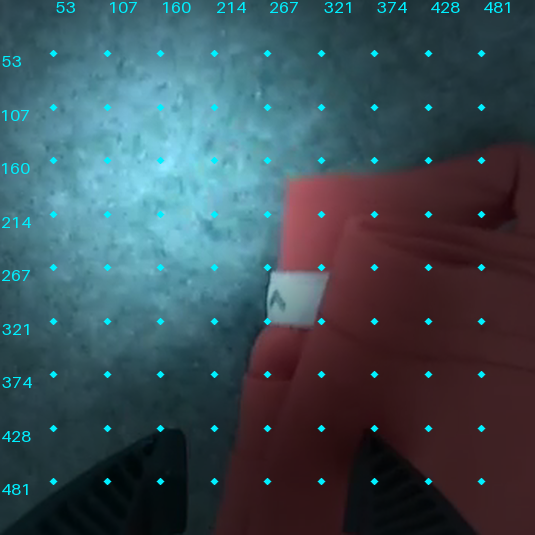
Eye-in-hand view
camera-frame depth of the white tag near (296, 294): 14 centimetres
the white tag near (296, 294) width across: 1 centimetre
